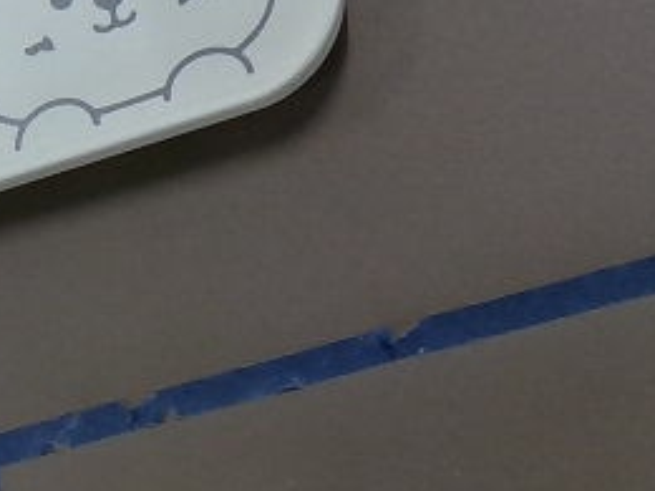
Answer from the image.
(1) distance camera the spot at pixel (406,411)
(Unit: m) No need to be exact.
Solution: 0.32 meters
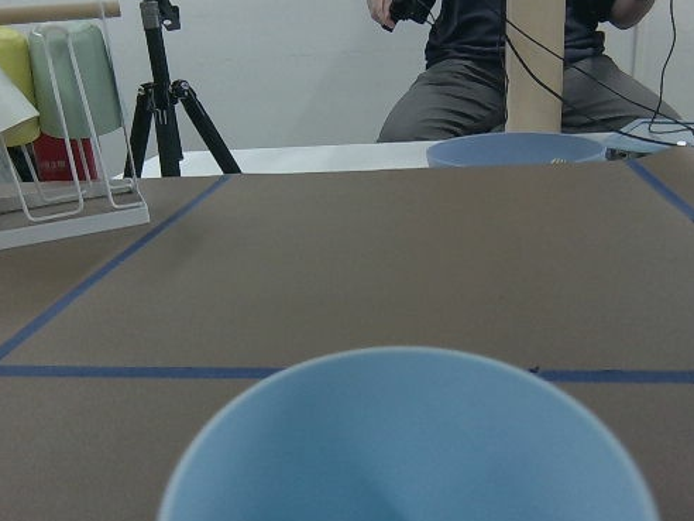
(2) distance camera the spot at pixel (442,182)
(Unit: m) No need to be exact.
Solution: 0.60 meters
